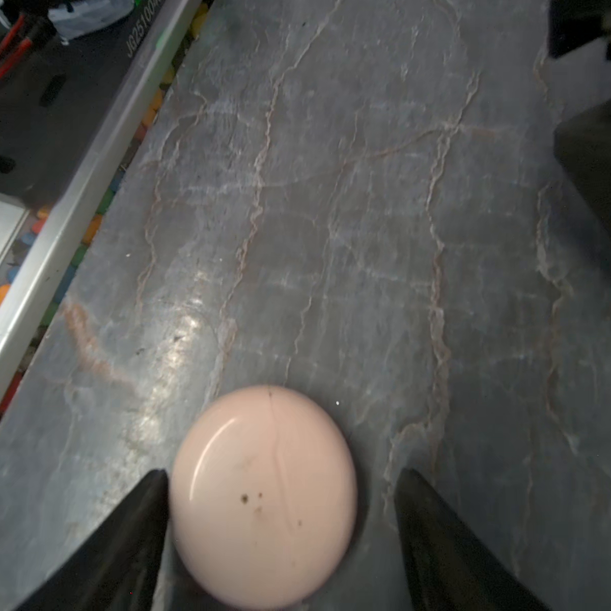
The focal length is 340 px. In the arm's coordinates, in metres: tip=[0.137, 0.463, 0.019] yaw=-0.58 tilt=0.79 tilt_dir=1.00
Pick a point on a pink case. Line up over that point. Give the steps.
Pink case: pixel (265, 497)
Where the gripper would land: (279, 492)
Offset right in the picture ≈ -0.003 m
Offset up in the picture ≈ 0.001 m
Picture right, in the arm's axes = (cos(yaw), sin(yaw)) = (cos(-0.58), sin(-0.58)) = (0.836, -0.548)
Picture up, in the arm's axes = (-sin(yaw), cos(yaw)) = (0.548, 0.836)
Move = offset right × picture right + offset up × picture up = -0.003 × (0.836, -0.548) + 0.001 × (0.548, 0.836) = (-0.002, 0.002) m
Goal = tip + move = (0.137, 0.463) + (-0.002, 0.002) = (0.135, 0.465) m
Length of the move = √((-0.002)² + 0.002²) = 0.003 m
Lined up to begin with (within 0.02 m)? 0.003 < 0.02, so yes
